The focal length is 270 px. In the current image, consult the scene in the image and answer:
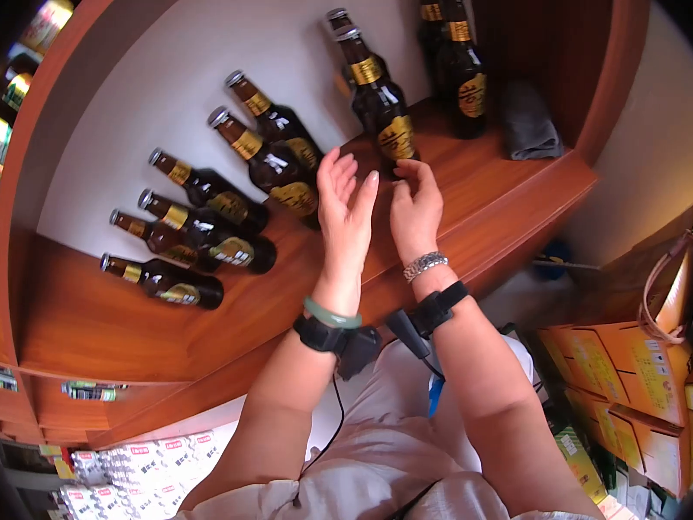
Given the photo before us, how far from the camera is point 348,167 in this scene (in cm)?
35.7

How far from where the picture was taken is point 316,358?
0.302 metres

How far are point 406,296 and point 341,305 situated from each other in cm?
12.2

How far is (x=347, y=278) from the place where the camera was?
302 mm

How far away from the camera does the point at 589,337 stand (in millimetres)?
321

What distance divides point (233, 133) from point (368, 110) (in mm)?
163

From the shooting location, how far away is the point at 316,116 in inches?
16.67

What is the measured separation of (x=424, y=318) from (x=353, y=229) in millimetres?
133

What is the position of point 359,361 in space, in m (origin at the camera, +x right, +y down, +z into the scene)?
(0.016, 0.122, 0.306)

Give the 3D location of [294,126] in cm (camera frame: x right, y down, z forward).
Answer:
(-7.8, -20.0, 35.9)

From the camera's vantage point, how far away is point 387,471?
24.4 centimetres

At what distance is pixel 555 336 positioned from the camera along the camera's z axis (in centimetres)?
50.1

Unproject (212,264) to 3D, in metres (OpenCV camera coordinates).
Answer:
(-0.297, 0.008, 0.538)

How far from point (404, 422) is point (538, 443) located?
0.300 m

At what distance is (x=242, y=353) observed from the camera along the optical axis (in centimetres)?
45.1

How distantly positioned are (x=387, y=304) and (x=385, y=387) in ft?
0.742

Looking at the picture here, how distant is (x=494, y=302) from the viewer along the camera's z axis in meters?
1.005

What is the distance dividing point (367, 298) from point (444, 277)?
137 millimetres
